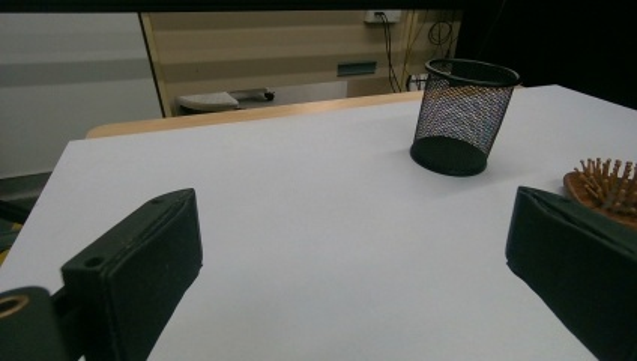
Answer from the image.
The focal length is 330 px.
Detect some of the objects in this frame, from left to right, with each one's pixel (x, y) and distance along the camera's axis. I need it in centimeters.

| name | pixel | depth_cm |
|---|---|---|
| black mesh pen holder | [464, 103] | 29.8 |
| wooden hairbrush | [609, 188] | 27.3 |

